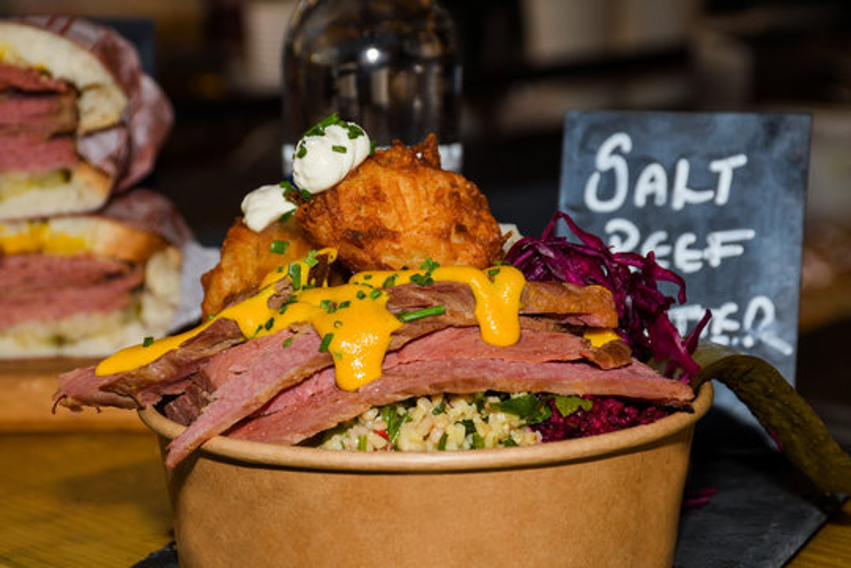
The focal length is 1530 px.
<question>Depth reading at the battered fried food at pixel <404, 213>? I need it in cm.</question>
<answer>about 43.4 centimetres</answer>
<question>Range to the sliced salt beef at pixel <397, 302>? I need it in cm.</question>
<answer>about 41.8 centimetres</answer>
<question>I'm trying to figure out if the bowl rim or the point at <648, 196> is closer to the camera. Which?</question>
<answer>the bowl rim</answer>
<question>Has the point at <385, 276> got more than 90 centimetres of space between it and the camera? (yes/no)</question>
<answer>no</answer>
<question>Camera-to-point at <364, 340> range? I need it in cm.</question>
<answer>about 40.6 centimetres</answer>
